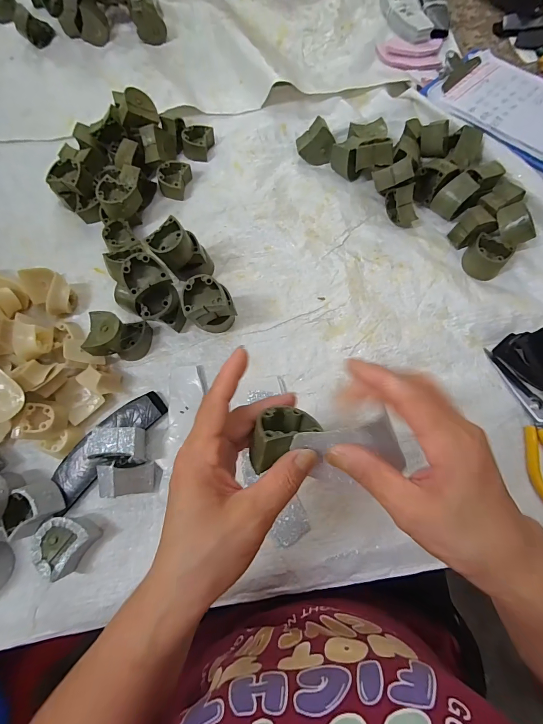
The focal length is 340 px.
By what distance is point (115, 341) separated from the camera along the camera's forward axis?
374 millimetres

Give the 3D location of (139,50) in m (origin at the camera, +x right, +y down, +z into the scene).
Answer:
(-0.222, -0.525, 0.557)

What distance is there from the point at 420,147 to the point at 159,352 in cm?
42.9

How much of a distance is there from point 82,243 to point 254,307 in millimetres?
260

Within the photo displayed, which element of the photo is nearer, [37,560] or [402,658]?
[402,658]

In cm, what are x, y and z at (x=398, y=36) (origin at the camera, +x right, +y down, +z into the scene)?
(21.2, -54.7, 54.8)

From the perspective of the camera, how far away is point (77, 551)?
0.343m

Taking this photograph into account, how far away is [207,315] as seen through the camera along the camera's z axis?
15.09 inches

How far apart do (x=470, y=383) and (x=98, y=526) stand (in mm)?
432

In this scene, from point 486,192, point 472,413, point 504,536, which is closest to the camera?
point 504,536

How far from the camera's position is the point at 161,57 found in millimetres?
553

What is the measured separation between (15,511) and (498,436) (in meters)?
0.502

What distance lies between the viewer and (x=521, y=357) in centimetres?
34.8

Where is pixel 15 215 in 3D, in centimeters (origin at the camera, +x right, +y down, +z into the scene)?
(-35.9, -20.7, 47.3)

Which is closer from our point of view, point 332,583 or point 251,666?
point 251,666

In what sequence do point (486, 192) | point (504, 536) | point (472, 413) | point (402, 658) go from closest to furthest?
point (504, 536)
point (402, 658)
point (472, 413)
point (486, 192)

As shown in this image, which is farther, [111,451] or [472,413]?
[472,413]

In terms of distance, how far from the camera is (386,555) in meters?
0.329

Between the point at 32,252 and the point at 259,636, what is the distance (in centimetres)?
51.5

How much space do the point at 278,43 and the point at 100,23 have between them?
0.294 m

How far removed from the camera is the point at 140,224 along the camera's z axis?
46.0cm

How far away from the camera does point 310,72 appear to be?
521 millimetres

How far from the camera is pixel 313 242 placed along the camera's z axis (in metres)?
0.437
